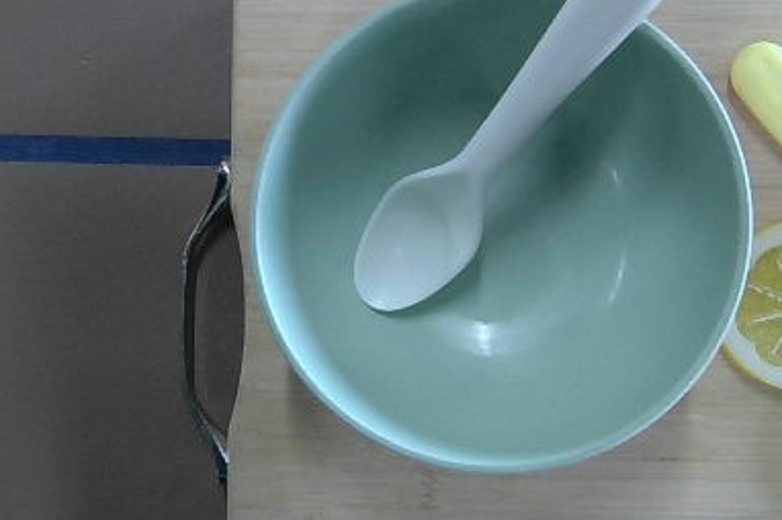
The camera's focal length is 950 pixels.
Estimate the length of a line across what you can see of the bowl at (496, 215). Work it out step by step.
Physical size ≈ 13.5 cm
Edge pixels: (277, 123), (721, 330)
Size in the image = √((721 - 277)² + (330 - 123)²) = 490 px
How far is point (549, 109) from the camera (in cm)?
26.8
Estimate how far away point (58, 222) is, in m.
0.355
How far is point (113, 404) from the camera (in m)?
0.354
